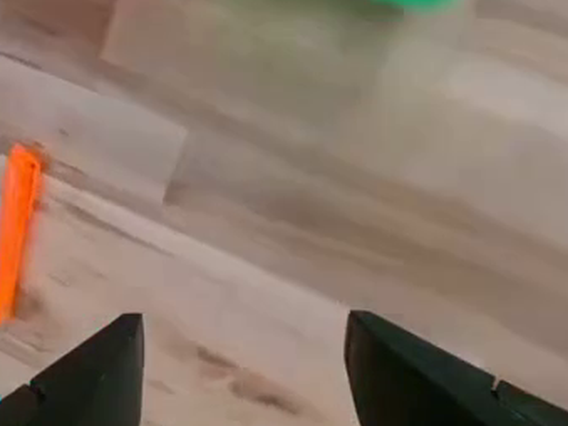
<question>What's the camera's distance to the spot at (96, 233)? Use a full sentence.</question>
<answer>In camera coordinates, the spot at (96, 233) has a depth of 24.0 centimeters.</answer>
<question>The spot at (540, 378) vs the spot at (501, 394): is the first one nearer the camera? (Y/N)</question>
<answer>N</answer>
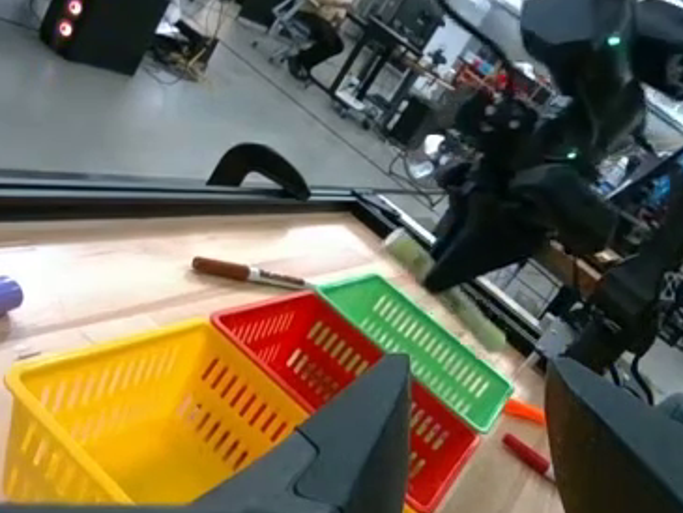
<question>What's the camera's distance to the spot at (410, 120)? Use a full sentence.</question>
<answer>In camera coordinates, the spot at (410, 120) has a depth of 450.5 centimeters.</answer>
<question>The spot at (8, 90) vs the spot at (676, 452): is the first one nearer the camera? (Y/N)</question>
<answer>N</answer>
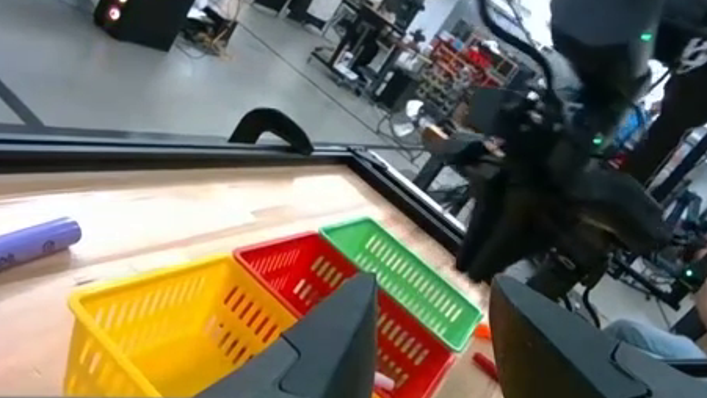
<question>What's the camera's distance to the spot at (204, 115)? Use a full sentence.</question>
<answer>In camera coordinates, the spot at (204, 115) has a depth of 307.2 centimeters.</answer>
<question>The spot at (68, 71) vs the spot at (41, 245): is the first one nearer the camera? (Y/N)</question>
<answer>N</answer>
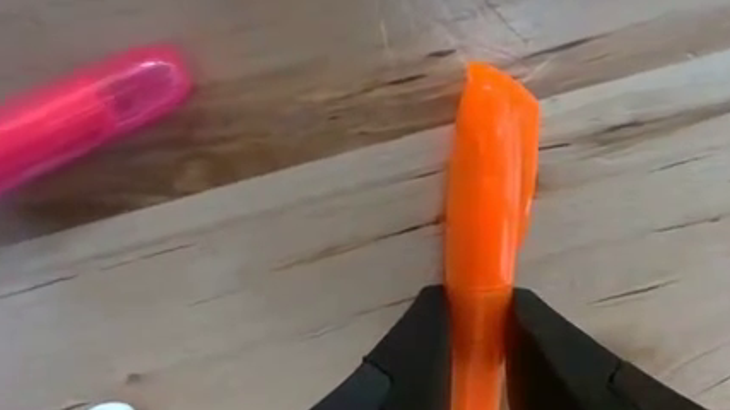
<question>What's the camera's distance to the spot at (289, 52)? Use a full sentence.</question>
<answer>In camera coordinates, the spot at (289, 52) has a depth of 8.5 centimeters.</answer>
